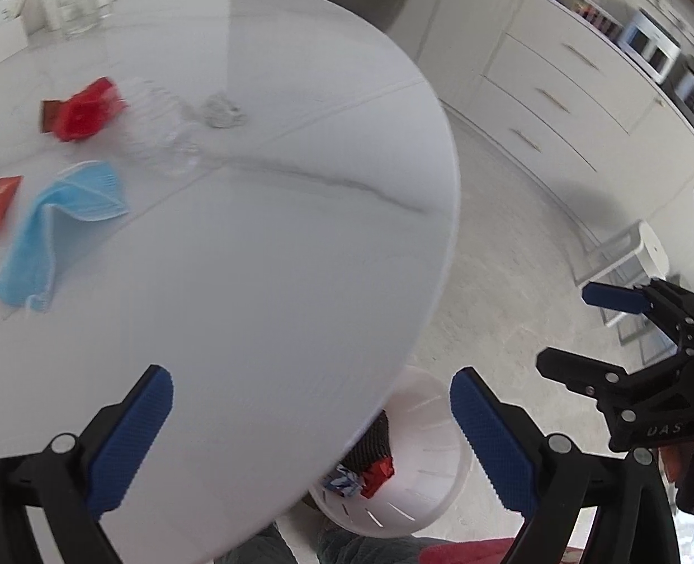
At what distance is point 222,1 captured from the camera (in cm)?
50.5

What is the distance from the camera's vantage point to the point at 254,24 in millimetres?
458

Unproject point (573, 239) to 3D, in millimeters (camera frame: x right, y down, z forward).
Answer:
(1250, -224, 1584)

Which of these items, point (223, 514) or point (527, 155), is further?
point (527, 155)

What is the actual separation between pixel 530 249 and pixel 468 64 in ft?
3.397

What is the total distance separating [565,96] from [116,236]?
6.140ft

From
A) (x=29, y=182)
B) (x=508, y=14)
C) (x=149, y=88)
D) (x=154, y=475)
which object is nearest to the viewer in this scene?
(x=154, y=475)

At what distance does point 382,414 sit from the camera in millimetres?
606

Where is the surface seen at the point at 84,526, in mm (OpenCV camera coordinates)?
(-46, 45, 36)

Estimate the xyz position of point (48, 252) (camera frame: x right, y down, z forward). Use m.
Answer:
(-0.227, -0.023, 0.190)

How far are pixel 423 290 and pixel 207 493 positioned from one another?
0.728ft

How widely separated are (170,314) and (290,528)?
85.1 cm

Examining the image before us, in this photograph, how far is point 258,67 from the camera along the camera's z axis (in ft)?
1.266

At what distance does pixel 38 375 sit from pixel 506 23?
200.0 centimetres

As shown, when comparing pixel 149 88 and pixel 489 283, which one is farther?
pixel 489 283

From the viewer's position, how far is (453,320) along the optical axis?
1.169 metres

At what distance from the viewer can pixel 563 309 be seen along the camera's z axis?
1343 mm

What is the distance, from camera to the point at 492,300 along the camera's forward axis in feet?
4.112

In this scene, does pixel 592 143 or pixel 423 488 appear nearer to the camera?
pixel 423 488

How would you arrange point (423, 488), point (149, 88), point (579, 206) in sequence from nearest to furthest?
point (149, 88) < point (423, 488) < point (579, 206)

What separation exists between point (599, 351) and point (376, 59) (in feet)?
5.207

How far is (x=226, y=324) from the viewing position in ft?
0.750

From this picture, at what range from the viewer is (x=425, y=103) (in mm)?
424
